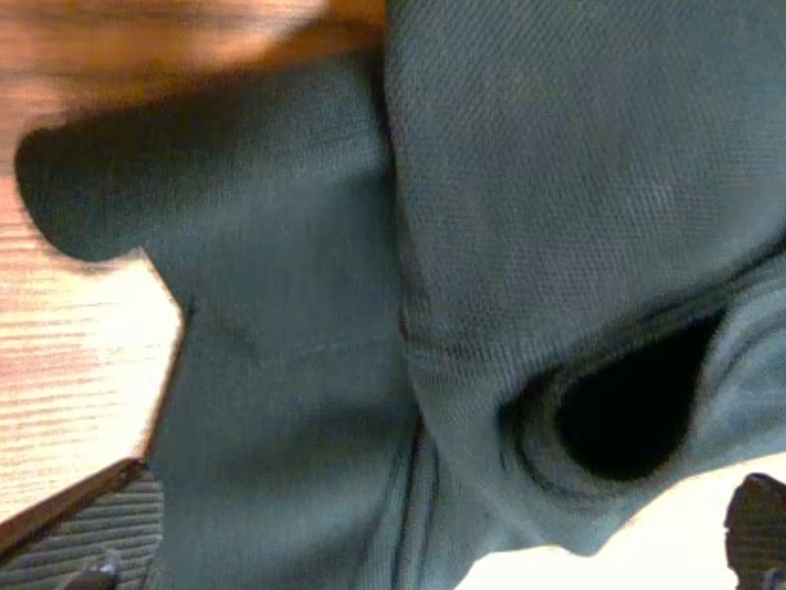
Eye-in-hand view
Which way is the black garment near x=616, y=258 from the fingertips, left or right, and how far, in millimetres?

23 millimetres to the right

